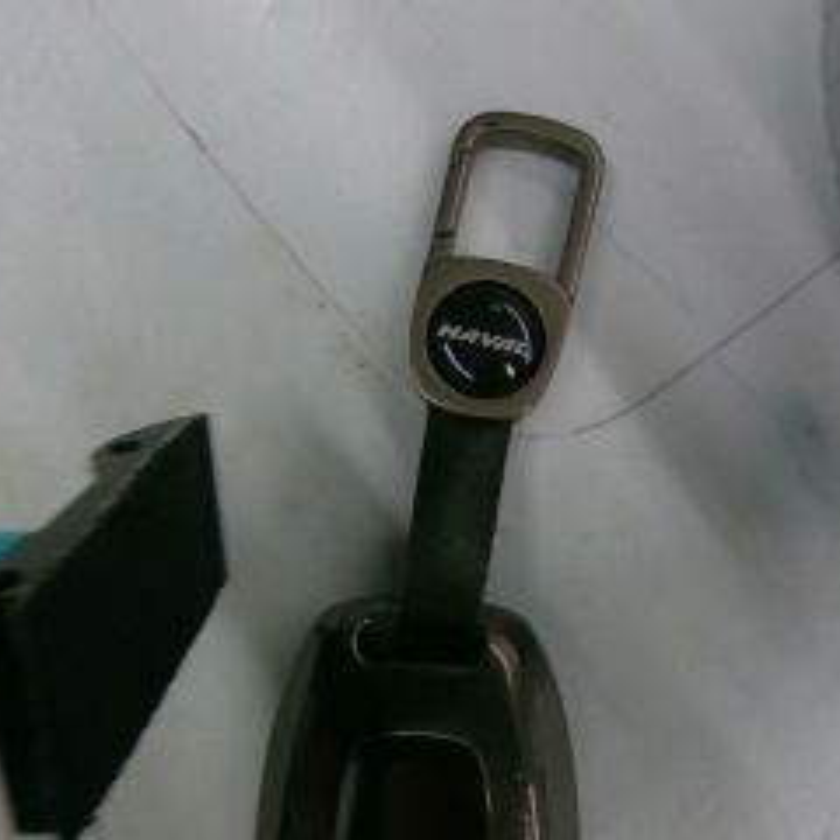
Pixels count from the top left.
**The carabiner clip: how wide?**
Maybe 21 millimetres.

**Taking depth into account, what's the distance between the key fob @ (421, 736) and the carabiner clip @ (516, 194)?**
Best guess: 74 millimetres.

